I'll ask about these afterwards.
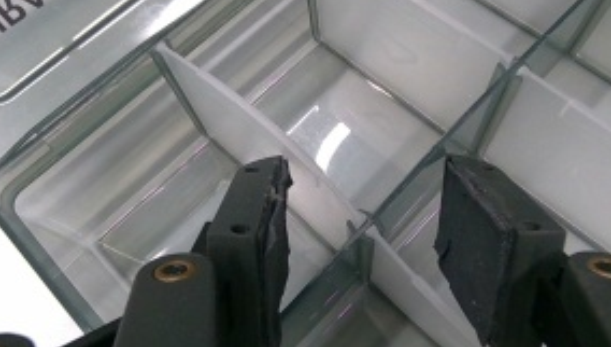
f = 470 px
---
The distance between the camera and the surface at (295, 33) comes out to 16 cm.
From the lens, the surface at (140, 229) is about 14 cm away.
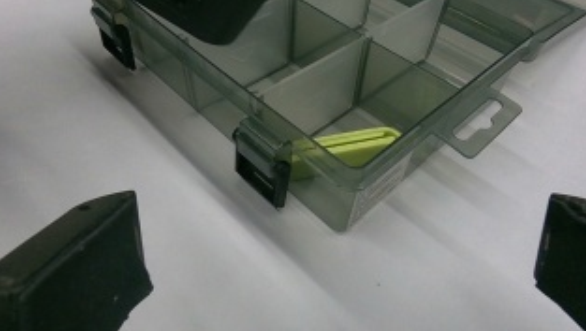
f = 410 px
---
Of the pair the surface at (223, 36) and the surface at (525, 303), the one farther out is the surface at (525, 303).
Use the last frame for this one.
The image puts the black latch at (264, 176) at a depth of 16 cm.
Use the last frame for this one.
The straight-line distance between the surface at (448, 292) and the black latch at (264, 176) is 8 cm.
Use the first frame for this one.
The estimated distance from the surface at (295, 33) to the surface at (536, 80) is 9 cm.
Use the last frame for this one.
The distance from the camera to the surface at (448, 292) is 15 cm.
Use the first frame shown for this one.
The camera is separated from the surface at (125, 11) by 17 cm.
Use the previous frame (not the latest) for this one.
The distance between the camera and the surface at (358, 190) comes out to 13 cm.
